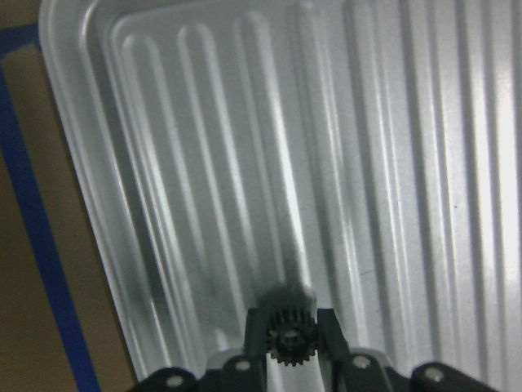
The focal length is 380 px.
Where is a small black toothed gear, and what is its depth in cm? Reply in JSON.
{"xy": [292, 327], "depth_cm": 14.9}
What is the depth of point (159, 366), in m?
0.163
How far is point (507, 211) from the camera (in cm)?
15.2
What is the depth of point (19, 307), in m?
0.160
